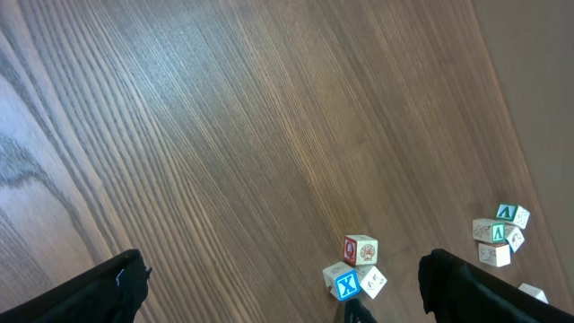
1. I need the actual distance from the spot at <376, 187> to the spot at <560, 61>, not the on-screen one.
~18.5 inches
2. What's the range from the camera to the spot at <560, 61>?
~21.2 inches
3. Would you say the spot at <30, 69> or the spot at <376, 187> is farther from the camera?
The spot at <376, 187>
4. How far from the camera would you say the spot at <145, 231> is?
~11.7 inches
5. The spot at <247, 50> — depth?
~13.2 inches
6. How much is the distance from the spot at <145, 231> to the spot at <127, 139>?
~3.8 inches
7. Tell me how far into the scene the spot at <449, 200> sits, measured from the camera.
~17.4 inches
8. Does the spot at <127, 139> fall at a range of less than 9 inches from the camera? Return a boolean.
False
